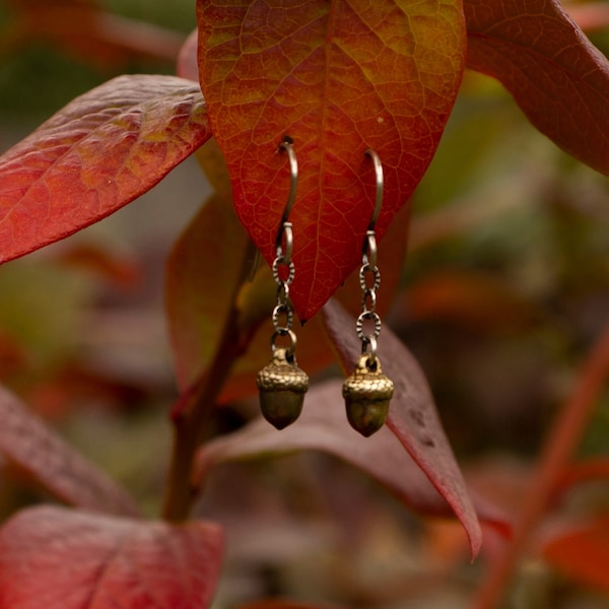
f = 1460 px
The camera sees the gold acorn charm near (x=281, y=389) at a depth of 0.186 metres.
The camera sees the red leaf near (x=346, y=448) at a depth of 0.250 metres.
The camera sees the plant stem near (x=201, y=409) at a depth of 0.230 metres.
